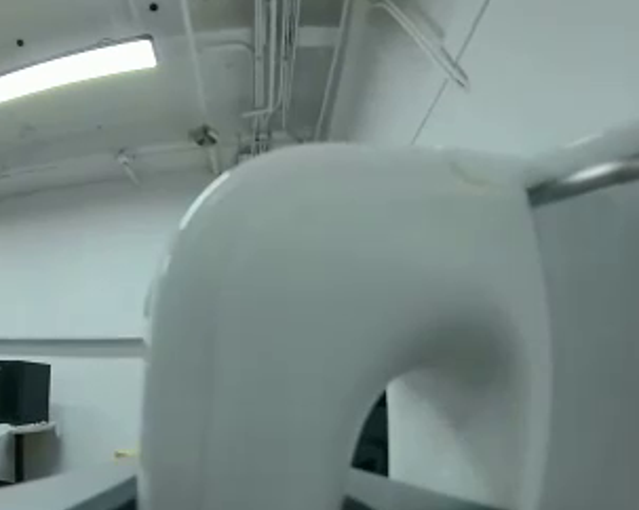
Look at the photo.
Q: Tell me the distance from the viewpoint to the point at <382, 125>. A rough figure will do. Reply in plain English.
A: Maybe 6 feet.
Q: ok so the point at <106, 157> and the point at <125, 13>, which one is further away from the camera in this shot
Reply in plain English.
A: That would be the point at <106, 157>.
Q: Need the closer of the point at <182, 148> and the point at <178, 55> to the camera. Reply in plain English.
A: It's the point at <178, 55>.
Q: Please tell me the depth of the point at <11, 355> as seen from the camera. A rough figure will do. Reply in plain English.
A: Close to 6 feet.
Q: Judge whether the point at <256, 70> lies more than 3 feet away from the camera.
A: yes
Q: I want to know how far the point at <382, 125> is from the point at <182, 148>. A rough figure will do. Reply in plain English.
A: I'd say 5 feet.
